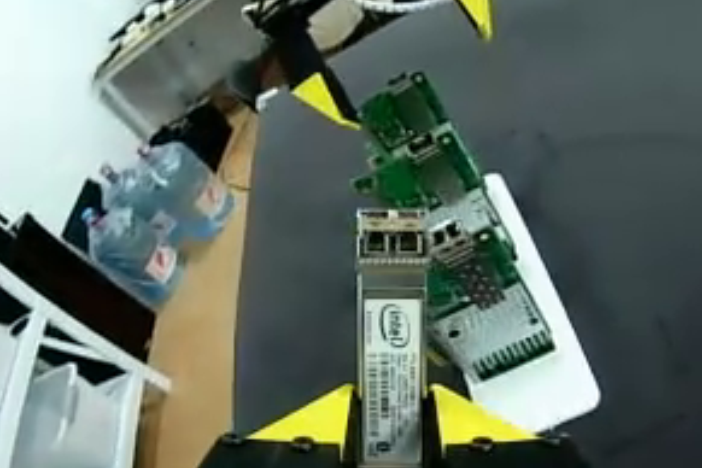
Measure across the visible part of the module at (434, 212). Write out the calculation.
Physical size ≈ 19.6 cm
Endpoints: (376, 96), (512, 368)
Size in the image = √((512 − 376)² + (368 − 96)²) = 304 px
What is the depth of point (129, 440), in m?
1.33
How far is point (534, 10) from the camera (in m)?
0.60
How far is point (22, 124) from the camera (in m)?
1.98
